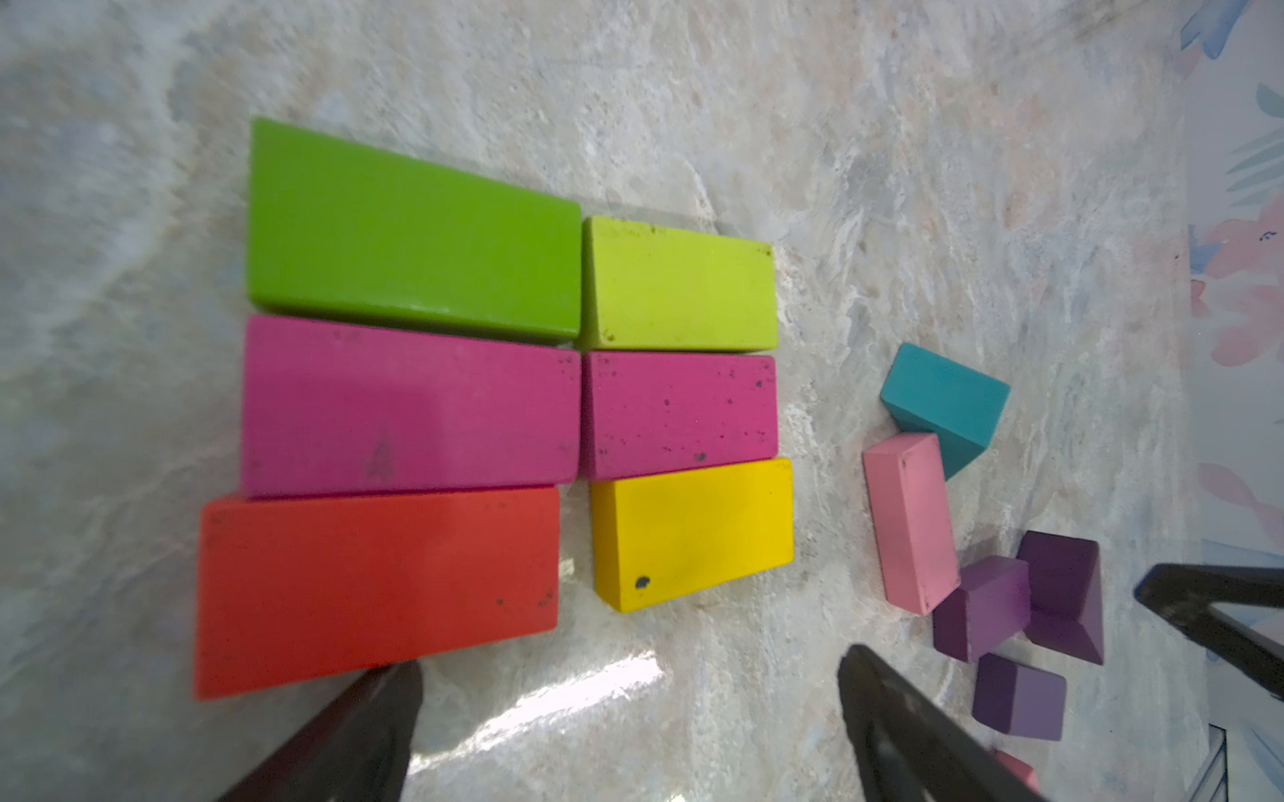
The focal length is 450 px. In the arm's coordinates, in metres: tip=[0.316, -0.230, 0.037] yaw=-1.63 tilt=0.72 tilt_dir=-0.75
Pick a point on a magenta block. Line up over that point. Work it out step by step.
Magenta block: pixel (675, 410)
Where the gripper would land: (584, 619)
Error right in the picture ≈ 0.018 m
Error up in the picture ≈ 0.051 m
Picture right, in the arm's axes = (cos(yaw), sin(yaw)) = (cos(-1.63), sin(-1.63)) = (-0.059, -0.998)
Picture up, in the arm's axes = (-sin(yaw), cos(yaw)) = (0.998, -0.059)
Move = error right × picture right + error up × picture up = 0.018 × (-0.059, -0.998) + 0.051 × (0.998, -0.059) = (0.050, -0.021) m
New position = tip + move = (0.316, -0.230) + (0.050, -0.021) = (0.366, -0.251) m
Distance to move = √(0.050² + (-0.021)²) = 0.054 m
Already lined up (within 0.02 m)? 0.054 ≥ 0.02, so no
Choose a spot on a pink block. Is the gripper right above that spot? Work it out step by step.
Pink block: pixel (376, 410)
Where the gripper would land: (584, 619)
Error right in the picture ≈ -0.049 m
Error up in the picture ≈ 0.049 m
Picture right, in the arm's axes = (cos(yaw), sin(yaw)) = (cos(-1.63), sin(-1.63)) = (-0.059, -0.998)
Picture up, in the arm's axes = (-sin(yaw), cos(yaw)) = (0.998, -0.059)
Move = error right × picture right + error up × picture up = -0.049 × (-0.059, -0.998) + 0.049 × (0.998, -0.059) = (0.052, 0.046) m
New position = tip + move = (0.316, -0.230) + (0.052, 0.046) = (0.368, -0.184) m
Distance to move = √(0.052² + 0.046²) = 0.069 m
Lined up (within 0.02 m)? 0.069 ≥ 0.02, so no
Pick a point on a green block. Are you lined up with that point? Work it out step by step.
Green block: pixel (385, 238)
Where the gripper would land: (584, 619)
Error right in the picture ≈ -0.049 m
Error up in the picture ≈ 0.080 m
Picture right, in the arm's axes = (cos(yaw), sin(yaw)) = (cos(-1.63), sin(-1.63)) = (-0.059, -0.998)
Picture up, in the arm's axes = (-sin(yaw), cos(yaw)) = (0.998, -0.059)
Move = error right × picture right + error up × picture up = -0.049 × (-0.059, -0.998) + 0.080 × (0.998, -0.059) = (0.083, 0.044) m
New position = tip + move = (0.316, -0.230) + (0.083, 0.044) = (0.399, -0.186) m
Distance to move = √(0.083² + 0.044²) = 0.094 m
Lined up (within 0.02 m)? 0.094 ≥ 0.02, so no
